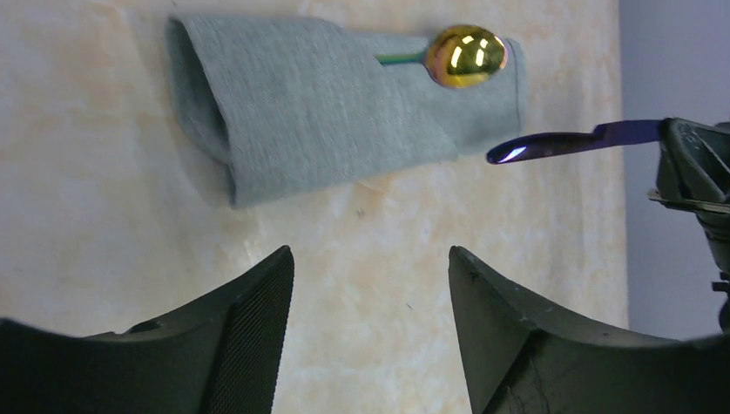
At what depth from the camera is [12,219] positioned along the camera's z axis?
0.450 ft

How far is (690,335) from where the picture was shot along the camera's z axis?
635 mm

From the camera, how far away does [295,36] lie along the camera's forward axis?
0.587ft

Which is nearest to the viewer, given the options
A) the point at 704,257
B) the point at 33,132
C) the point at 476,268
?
the point at 476,268

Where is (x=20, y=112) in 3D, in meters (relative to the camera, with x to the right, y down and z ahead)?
(-0.125, -0.034, 0.137)

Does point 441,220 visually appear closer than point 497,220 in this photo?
Yes

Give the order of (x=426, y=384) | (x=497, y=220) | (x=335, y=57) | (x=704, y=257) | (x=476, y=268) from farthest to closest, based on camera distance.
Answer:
(x=704, y=257), (x=497, y=220), (x=426, y=384), (x=335, y=57), (x=476, y=268)

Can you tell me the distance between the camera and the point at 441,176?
294 millimetres

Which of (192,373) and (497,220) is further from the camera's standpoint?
(497,220)

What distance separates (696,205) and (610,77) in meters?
0.297

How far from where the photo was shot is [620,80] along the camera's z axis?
0.572 metres

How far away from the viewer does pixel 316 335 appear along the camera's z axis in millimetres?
224

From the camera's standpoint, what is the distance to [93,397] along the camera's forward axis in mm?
47

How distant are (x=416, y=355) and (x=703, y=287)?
0.609 m

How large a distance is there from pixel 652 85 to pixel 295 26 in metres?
0.654

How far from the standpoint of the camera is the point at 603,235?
0.544 meters

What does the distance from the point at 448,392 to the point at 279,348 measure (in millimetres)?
238

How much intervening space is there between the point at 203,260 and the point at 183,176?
1.59 inches

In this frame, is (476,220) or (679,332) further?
(679,332)

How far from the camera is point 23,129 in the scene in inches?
5.43

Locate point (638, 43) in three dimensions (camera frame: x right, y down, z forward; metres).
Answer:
(0.444, -0.265, 0.594)

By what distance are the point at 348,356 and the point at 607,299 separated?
1.659 ft

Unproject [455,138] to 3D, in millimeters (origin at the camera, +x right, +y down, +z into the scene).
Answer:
(65, -50, 272)
